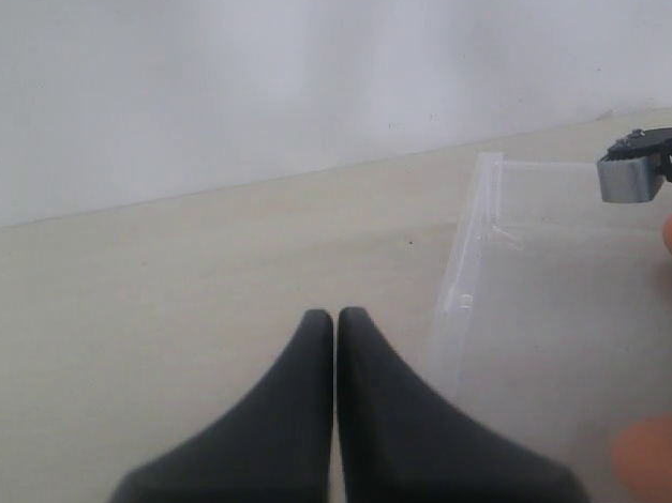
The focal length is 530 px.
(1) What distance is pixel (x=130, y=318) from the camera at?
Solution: 39.8 cm
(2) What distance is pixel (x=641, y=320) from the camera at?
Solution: 32.2 cm
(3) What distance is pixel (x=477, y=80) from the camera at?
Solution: 52.6 cm
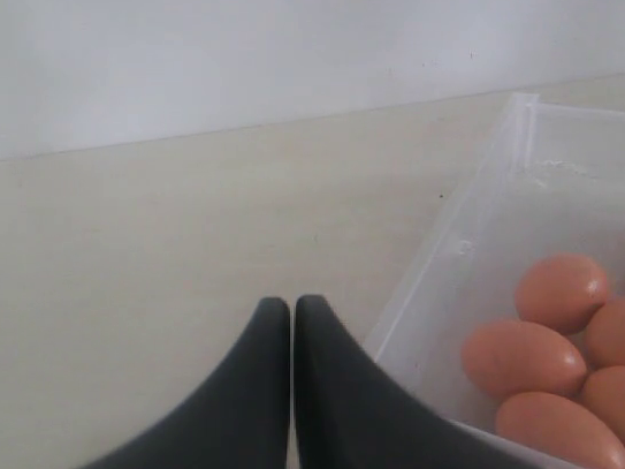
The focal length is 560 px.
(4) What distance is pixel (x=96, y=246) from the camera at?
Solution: 53.2 cm
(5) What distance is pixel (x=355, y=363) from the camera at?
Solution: 8.8 cm
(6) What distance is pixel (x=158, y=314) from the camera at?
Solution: 43.6 cm
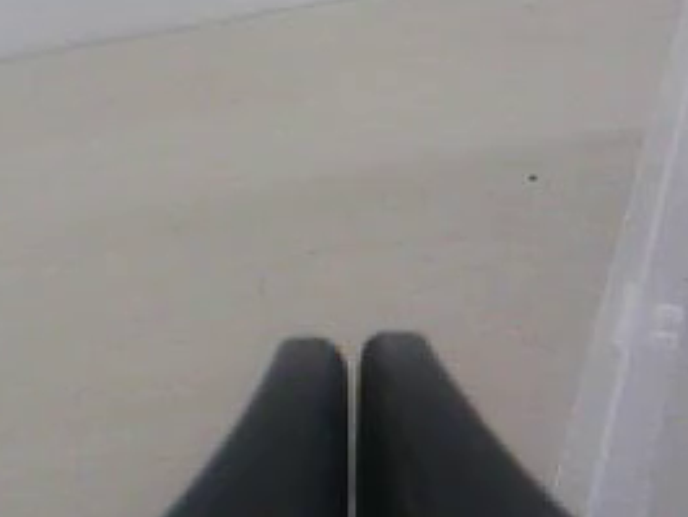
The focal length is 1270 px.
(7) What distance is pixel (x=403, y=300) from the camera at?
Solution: 37.4 cm
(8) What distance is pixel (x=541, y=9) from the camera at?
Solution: 51.4 cm
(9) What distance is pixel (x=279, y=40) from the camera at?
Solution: 53.7 cm
